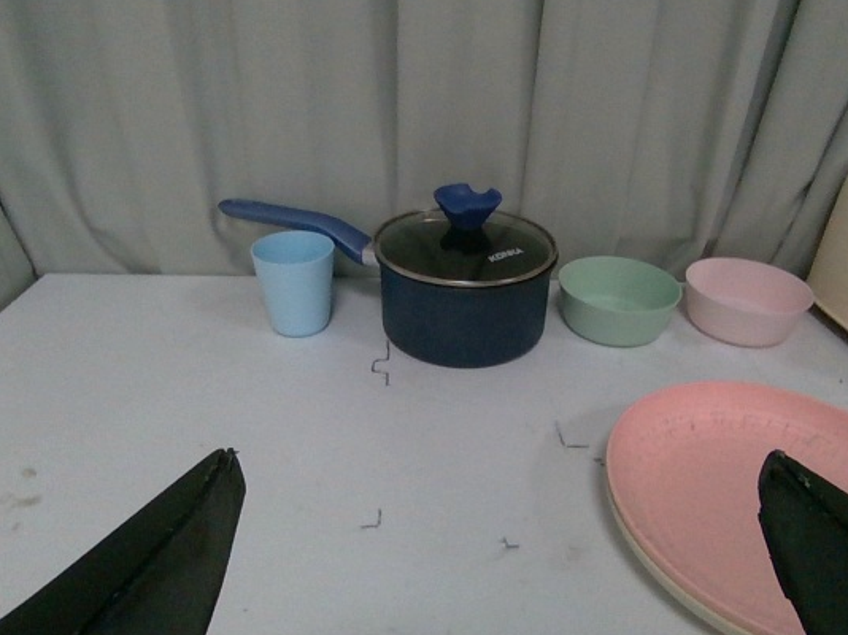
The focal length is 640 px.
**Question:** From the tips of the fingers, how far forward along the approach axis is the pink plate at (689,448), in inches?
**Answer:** 11.1 inches.

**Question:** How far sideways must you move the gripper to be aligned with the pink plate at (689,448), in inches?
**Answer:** 7.3 inches right.

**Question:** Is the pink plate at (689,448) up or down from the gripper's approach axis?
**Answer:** Down.

